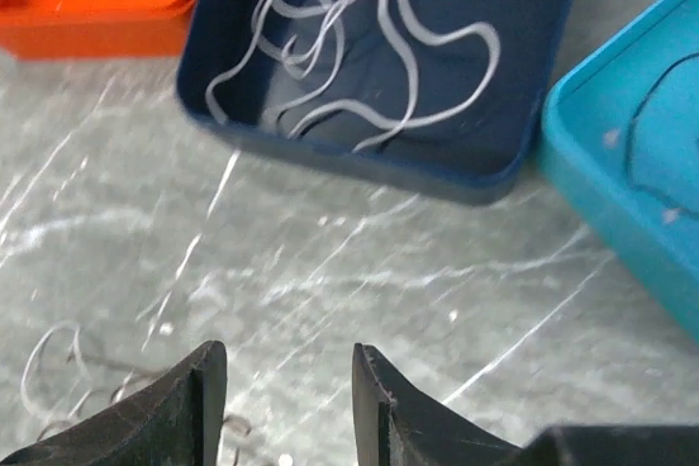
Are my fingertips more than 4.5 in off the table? Yes.
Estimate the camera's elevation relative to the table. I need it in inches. 12.5
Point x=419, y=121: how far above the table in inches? 0.7
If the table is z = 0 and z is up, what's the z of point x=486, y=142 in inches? 0.0
